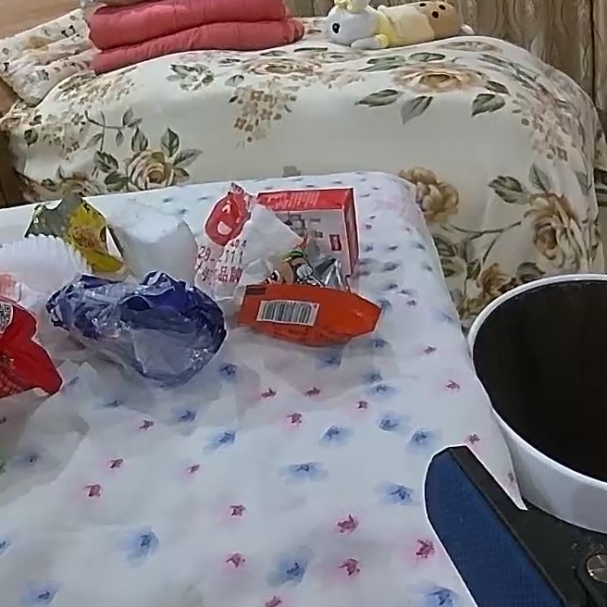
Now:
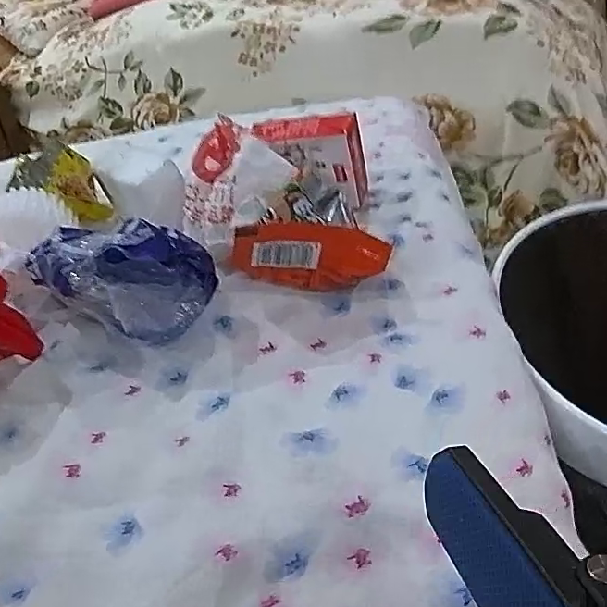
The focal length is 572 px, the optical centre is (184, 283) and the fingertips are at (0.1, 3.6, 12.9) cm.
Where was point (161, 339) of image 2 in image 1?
[173, 381]
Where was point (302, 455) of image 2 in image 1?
[298, 483]
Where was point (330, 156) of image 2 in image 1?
[327, 227]
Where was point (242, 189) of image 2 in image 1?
[251, 252]
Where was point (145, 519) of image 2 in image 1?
[161, 534]
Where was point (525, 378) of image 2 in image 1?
[493, 426]
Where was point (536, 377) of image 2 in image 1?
[502, 424]
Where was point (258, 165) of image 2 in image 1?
[266, 232]
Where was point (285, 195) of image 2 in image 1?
[289, 260]
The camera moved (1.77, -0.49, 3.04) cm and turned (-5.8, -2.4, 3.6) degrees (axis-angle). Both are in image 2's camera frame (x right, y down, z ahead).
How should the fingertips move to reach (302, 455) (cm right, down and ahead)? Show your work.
Match in image 1: (298, 483)
Lens distortion: too large to triangulate
Estimated depth: about 18.3 cm
Right of the camera: about 4.0 cm
Down from the camera: about 5.8 cm
Offset = (right, down, depth) - fingertips = (4.0, 5.8, 18.3) - (0.1, 3.6, 12.9) = (3.9, 2.2, 5.4) cm
Would closing now pinch that exact spot? no
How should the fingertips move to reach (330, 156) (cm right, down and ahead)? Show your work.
Match in image 1: (327, 227)
Lens distortion: too large to triangulate
Estimated depth: about 29.6 cm
Right of the camera: about 7.9 cm
Down from the camera: about -6.8 cm
Offset = (right, down, depth) - fingertips = (7.9, -6.8, 29.6) - (0.1, 3.6, 12.9) = (7.8, -10.4, 16.7) cm
Would closing now pinch that exact spot? no
